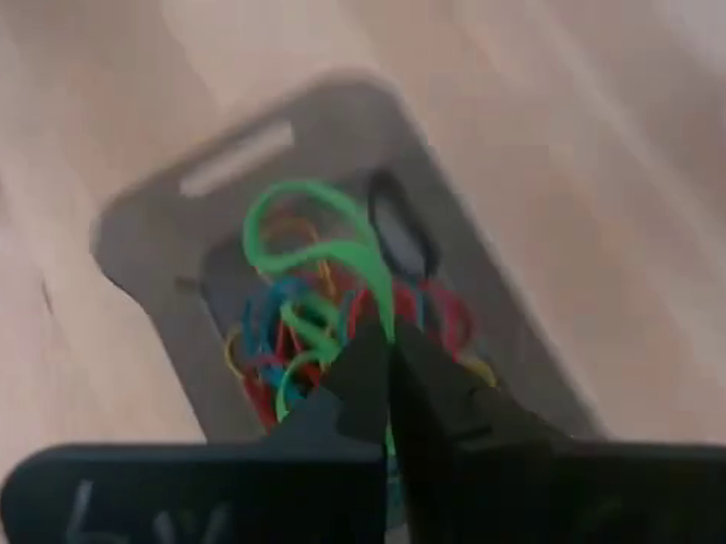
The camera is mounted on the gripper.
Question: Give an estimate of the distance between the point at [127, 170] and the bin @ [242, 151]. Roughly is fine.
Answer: 72 millimetres

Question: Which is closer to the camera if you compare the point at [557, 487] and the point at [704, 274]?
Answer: the point at [557, 487]

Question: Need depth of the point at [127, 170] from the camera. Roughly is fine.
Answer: 285 millimetres

